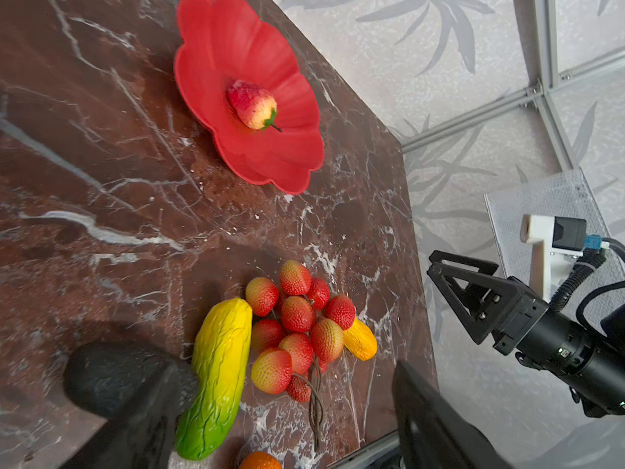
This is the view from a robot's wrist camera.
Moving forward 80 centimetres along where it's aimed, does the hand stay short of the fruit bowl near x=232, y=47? no
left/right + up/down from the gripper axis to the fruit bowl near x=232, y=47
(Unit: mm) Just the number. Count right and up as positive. -67, 105
